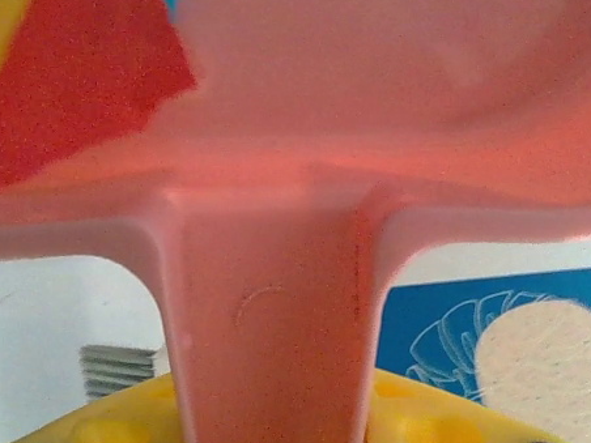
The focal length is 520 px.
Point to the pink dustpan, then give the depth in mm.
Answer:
[403,45], 82 mm

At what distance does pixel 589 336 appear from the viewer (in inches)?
30.69

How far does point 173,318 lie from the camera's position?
0.205ft

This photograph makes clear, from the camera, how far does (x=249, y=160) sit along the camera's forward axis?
75 millimetres

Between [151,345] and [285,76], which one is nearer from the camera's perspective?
[285,76]

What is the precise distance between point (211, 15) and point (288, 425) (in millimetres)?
61

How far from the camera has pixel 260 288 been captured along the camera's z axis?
0.065 m

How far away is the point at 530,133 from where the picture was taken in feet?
0.260

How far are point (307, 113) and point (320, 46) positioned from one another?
0.011 m

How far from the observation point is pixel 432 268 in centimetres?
85.7

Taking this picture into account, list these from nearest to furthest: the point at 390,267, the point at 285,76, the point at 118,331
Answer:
the point at 390,267
the point at 285,76
the point at 118,331

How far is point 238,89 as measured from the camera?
81mm

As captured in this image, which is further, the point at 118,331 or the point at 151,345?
the point at 151,345

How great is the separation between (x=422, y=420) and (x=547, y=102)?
5.2cm

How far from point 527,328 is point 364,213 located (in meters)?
0.833

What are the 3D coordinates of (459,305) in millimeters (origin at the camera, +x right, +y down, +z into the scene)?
(260, 133, 835)

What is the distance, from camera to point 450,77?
83 millimetres

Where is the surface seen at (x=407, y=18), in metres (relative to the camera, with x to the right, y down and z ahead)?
(0.018, -0.032, 0.081)
